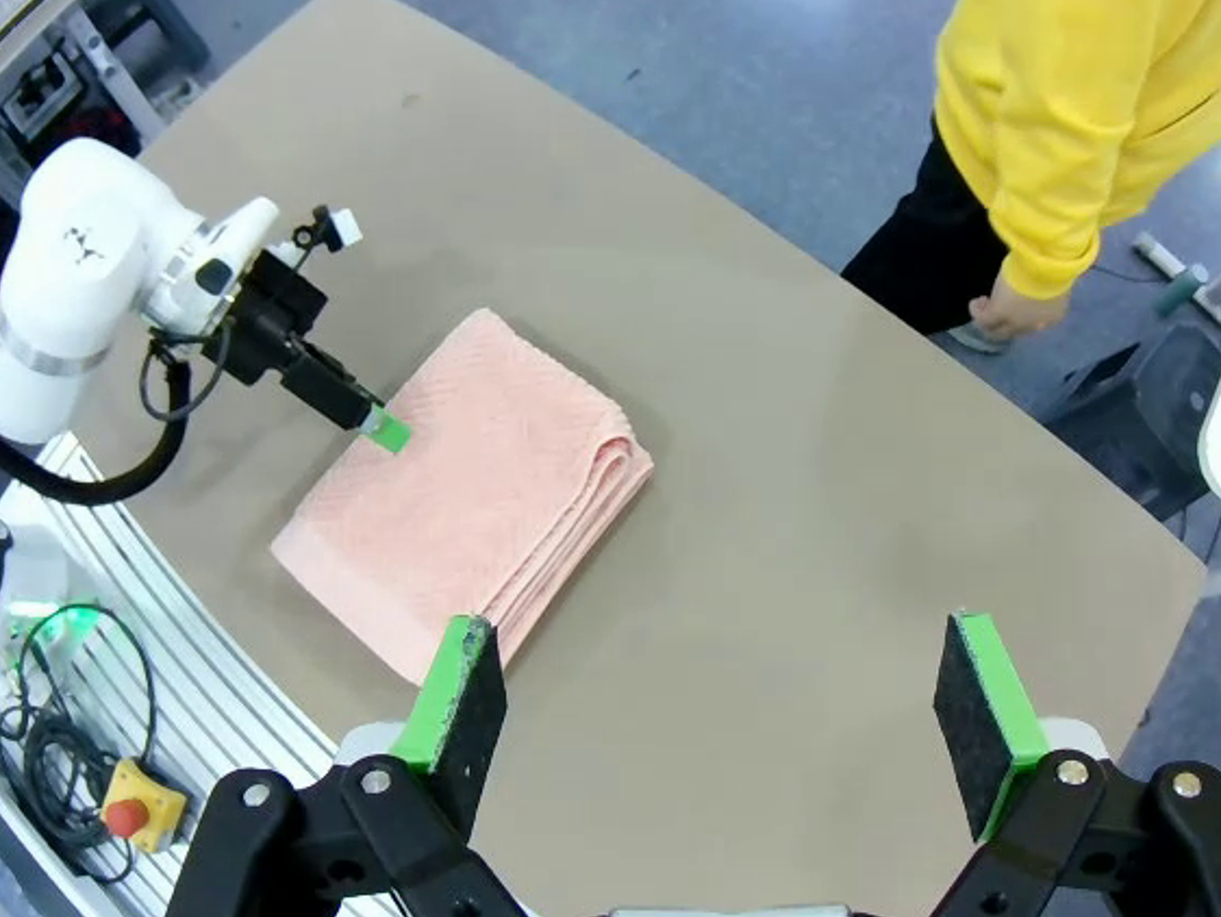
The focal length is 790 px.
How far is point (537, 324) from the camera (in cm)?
68.5
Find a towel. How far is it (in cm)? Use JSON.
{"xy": [474, 494], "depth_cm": 57.9}
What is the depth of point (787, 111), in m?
1.842
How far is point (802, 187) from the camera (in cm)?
177.9
